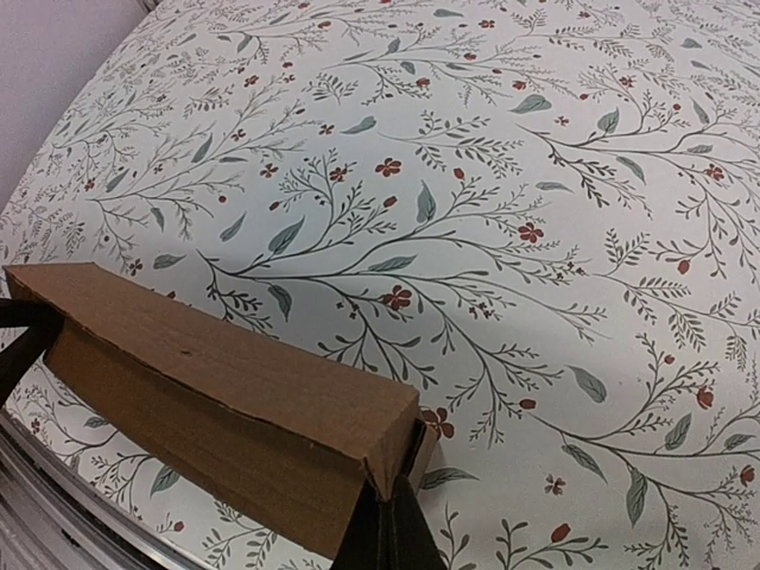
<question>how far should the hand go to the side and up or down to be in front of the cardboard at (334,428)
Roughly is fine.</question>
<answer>1 cm to the left, then 2 cm up</answer>
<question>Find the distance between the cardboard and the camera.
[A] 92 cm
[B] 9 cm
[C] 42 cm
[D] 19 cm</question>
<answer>B</answer>
